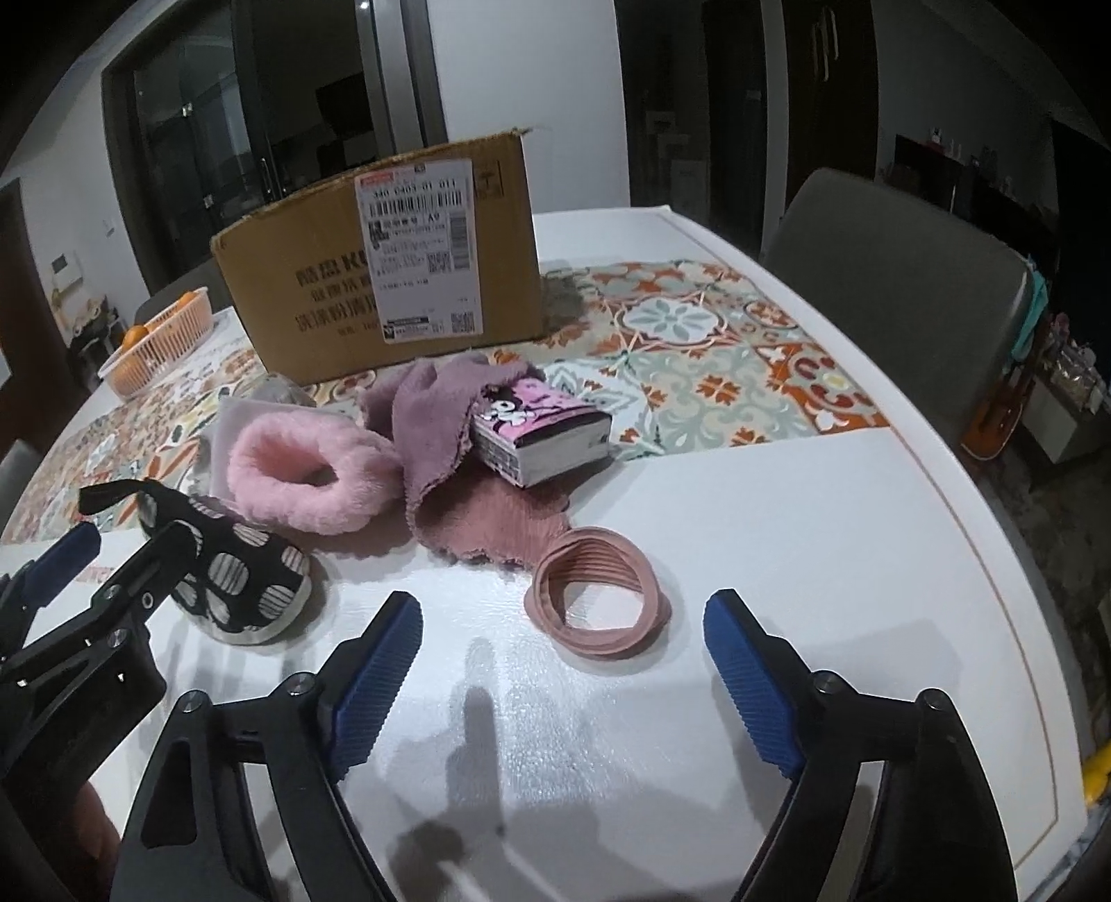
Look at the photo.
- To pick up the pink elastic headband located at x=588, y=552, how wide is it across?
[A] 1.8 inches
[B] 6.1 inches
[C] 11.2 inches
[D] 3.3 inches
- [A]
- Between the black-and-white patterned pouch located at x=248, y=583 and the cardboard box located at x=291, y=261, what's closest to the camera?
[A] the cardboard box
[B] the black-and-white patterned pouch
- [B]
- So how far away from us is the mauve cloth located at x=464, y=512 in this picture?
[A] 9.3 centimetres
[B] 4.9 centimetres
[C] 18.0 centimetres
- [C]
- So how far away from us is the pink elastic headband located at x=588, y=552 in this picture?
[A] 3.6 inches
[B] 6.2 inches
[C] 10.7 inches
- [B]
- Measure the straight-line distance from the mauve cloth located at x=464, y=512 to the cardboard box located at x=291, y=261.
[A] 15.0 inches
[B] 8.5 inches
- [B]
